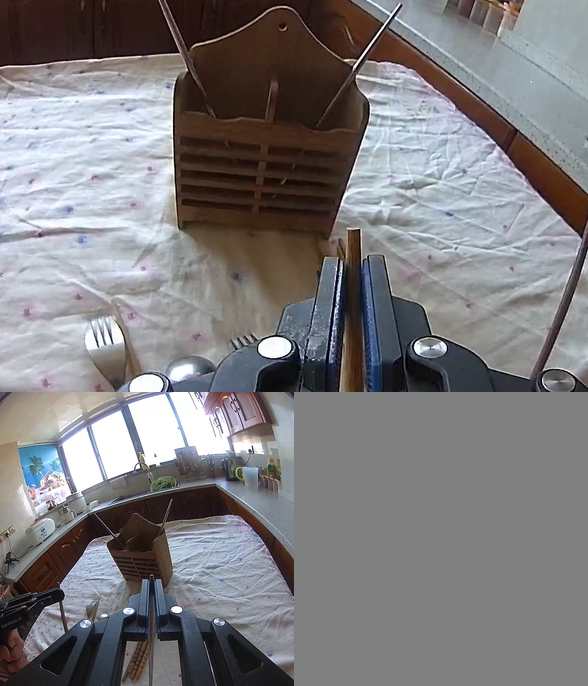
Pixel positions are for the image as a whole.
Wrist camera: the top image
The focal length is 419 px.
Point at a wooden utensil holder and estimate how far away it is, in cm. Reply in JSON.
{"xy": [268, 150], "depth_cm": 31.5}
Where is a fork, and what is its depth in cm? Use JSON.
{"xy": [104, 343], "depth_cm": 22.7}
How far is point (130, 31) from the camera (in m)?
1.13
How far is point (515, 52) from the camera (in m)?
0.99
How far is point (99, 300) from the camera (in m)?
0.26
